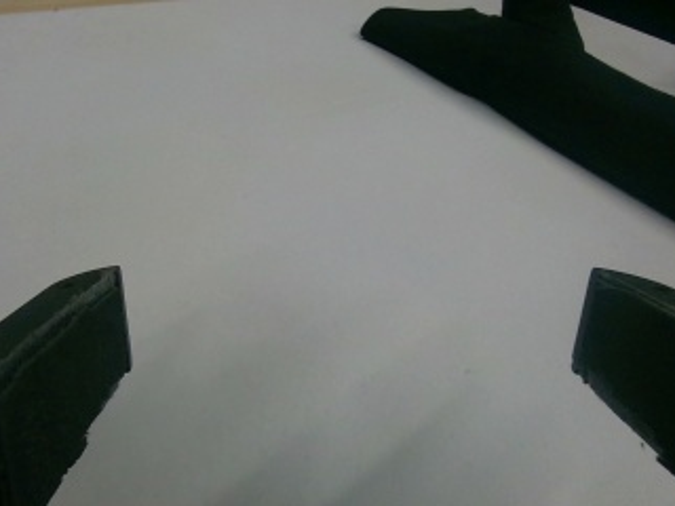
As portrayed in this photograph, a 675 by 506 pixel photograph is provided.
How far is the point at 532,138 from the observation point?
0.313m

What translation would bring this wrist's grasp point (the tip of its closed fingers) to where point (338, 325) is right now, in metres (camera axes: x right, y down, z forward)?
(-0.003, 0.021, 0.060)

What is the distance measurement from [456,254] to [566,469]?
0.096m

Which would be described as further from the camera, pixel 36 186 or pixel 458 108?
pixel 458 108

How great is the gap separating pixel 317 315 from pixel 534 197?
0.156m

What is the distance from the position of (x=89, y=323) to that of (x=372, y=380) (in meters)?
0.107

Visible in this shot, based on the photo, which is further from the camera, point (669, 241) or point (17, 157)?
point (669, 241)

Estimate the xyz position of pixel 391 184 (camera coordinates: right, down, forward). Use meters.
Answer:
(0.028, -0.036, 0.244)

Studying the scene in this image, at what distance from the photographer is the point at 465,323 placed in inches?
7.31

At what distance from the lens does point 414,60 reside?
1.202 ft

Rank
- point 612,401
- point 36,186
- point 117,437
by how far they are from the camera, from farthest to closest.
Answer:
point 36,186 → point 117,437 → point 612,401

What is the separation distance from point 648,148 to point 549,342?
0.554ft

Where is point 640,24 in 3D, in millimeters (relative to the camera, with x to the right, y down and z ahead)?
(394, -299, 618)

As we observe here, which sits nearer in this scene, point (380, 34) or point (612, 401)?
point (612, 401)

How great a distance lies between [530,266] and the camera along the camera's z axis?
218mm

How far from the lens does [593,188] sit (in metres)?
0.279

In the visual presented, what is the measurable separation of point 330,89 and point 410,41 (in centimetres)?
10.9

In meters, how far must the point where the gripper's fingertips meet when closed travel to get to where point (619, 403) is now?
0.059

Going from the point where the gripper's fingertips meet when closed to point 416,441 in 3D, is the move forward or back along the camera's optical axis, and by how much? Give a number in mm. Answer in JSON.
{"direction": "forward", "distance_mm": 34}

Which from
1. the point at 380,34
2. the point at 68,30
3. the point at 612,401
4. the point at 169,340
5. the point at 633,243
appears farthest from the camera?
the point at 380,34

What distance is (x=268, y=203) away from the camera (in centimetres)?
21.5

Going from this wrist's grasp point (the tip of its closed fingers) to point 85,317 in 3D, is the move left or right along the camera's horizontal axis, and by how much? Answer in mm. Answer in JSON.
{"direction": "left", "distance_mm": 43}

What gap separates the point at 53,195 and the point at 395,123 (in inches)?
7.78

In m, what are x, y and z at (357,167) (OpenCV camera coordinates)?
(0.011, -0.046, 0.249)

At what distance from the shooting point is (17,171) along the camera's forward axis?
0.645 ft

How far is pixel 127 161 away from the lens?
0.709ft

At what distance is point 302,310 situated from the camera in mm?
174
